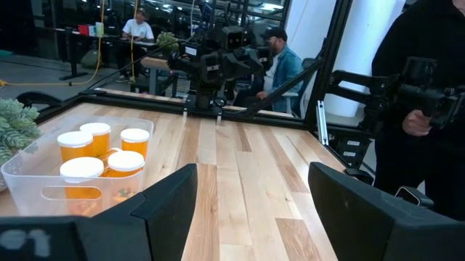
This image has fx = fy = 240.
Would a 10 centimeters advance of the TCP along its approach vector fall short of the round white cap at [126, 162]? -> Yep
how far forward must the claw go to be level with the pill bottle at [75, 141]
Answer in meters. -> Roughly 0.182 meters
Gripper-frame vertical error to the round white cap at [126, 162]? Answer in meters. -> Down 0.079 meters
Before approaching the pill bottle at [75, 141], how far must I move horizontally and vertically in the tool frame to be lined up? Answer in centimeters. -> Left 21.6 centimeters, down 5.7 centimeters
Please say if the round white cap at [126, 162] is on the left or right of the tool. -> Left
